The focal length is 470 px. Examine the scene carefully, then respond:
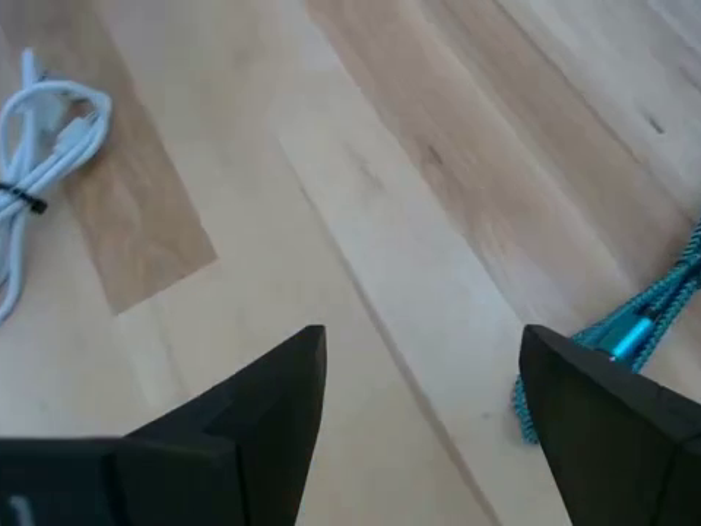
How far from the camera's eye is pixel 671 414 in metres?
0.062

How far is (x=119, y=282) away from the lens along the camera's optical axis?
7.71 inches

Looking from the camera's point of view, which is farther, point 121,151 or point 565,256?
point 121,151

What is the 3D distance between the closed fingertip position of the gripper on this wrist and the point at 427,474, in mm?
74

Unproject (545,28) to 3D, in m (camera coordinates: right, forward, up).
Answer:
(0.088, 0.209, 0.106)

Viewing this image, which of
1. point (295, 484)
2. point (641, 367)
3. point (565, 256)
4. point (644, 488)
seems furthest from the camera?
point (565, 256)

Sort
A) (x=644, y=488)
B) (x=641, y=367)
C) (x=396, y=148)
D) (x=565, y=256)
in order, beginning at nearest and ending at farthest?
(x=644, y=488) → (x=641, y=367) → (x=565, y=256) → (x=396, y=148)

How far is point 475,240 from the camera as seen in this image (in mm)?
182

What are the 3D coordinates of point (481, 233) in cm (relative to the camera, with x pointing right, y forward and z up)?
(5.1, 18.3, 1.2)

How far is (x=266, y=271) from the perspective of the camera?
18.9 cm

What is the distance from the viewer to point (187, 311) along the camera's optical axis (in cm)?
18.8

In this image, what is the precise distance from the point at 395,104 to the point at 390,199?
0.046 meters

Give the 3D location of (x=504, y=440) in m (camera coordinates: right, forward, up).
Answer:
(0.053, 0.159, -0.061)

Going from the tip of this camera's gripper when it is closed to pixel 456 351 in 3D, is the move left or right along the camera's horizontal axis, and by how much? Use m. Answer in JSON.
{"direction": "right", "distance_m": 0.021}

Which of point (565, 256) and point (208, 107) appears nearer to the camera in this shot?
point (565, 256)

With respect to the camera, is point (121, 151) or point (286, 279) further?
point (121, 151)

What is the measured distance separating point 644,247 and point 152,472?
18.5cm

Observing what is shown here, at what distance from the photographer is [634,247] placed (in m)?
0.173

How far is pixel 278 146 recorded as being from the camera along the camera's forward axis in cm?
20.6

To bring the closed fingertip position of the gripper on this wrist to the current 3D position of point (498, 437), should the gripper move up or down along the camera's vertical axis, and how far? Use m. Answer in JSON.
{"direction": "down", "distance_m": 0.041}

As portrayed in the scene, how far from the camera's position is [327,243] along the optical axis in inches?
7.47

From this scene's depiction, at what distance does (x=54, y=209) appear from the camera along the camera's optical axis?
21.0 centimetres

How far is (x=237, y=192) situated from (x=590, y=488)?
168mm

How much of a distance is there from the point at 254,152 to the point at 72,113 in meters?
0.091

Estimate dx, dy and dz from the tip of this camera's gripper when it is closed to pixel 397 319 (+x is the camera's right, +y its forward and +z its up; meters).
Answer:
(0.001, 0.069, -0.002)

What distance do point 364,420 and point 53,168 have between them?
0.528ft

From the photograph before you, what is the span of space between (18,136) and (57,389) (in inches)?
4.71
